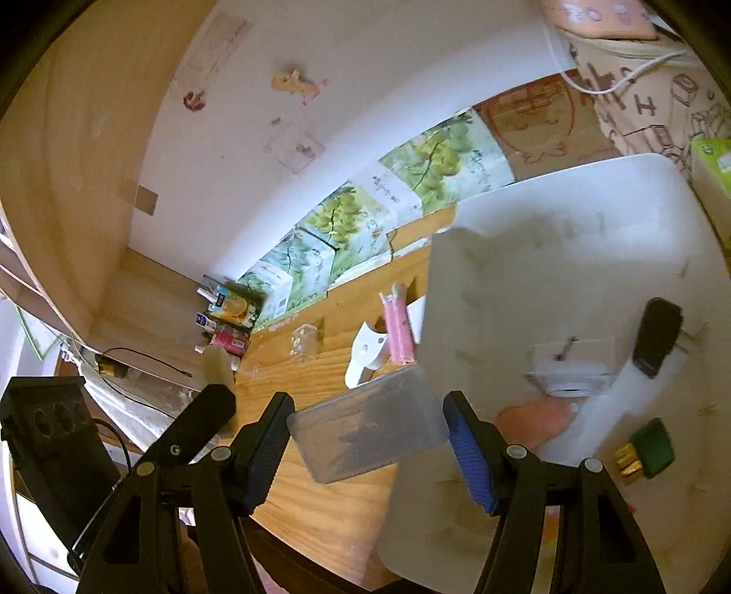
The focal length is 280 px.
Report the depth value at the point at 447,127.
29.0 centimeters
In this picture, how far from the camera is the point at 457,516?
20.2 centimeters
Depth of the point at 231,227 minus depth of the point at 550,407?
32.3 centimeters
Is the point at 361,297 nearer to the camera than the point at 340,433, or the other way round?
The point at 340,433
